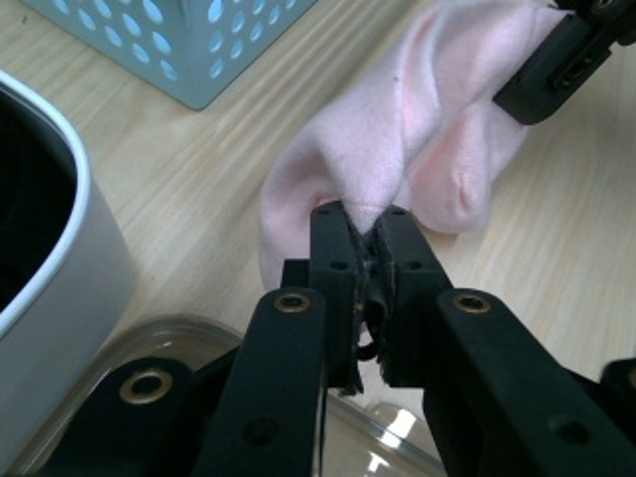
Operator: I wonder if pixel (483, 110) is further away from the camera than pixel (279, 366). Write 1 for yes and 0 for no.
Robot: 1
Operator: Could you work out the distance between pixel (291, 96) and pixel (483, 110)? Round it.
Robot: I'd say 10 cm.
Operator: What's the camera depth reading for pixel (346, 305)? Round it.
Robot: Roughly 8 cm.
